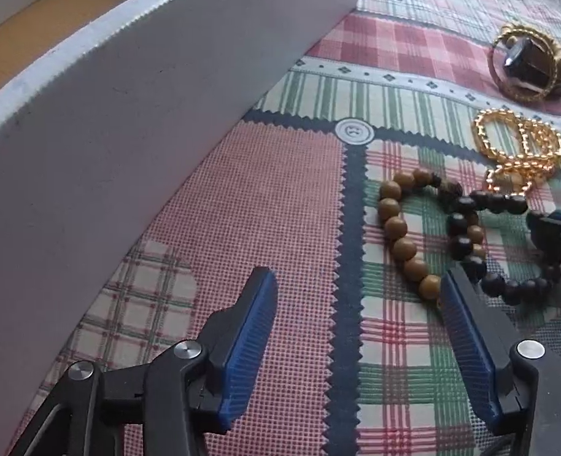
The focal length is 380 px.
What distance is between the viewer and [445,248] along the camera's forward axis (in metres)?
0.179

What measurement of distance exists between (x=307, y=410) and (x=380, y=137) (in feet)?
0.510

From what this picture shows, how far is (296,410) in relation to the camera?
0.134 meters

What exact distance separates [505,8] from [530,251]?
371mm

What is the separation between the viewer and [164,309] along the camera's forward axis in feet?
0.511

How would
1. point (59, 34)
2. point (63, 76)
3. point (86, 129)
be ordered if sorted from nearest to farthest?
point (63, 76)
point (86, 129)
point (59, 34)

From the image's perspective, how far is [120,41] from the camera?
0.326 feet

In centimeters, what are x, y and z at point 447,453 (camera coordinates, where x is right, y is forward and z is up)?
(6.0, 12.2, -9.3)

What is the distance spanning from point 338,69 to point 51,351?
0.244 metres

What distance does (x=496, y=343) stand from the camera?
7.4 centimetres

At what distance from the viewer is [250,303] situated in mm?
102

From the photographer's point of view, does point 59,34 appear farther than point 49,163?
Yes

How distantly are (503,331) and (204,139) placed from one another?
6.25 inches

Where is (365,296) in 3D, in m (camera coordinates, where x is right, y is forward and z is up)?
(0.037, 0.163, -0.031)

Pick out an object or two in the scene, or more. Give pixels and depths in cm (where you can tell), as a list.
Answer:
- golden bead strand (521,146)
- light brown bead bracelet (399,230)
- white open box (132,55): 10.8 cm
- dark bead bracelet (487,275)

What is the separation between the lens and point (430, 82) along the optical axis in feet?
0.811

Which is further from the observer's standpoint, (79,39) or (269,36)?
(269,36)

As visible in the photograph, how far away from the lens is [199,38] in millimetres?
136
